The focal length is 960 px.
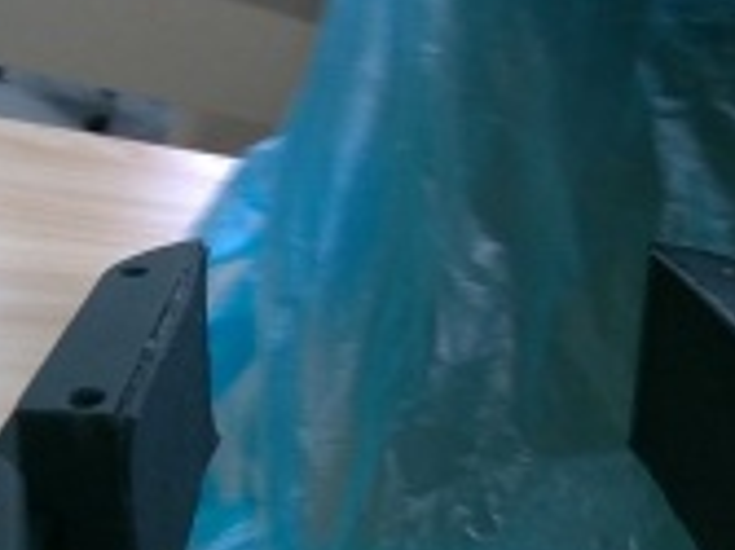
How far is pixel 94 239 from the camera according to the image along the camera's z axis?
16.95 inches

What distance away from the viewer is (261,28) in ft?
6.39

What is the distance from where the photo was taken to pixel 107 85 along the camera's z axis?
1816 millimetres

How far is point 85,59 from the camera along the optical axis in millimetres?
1756
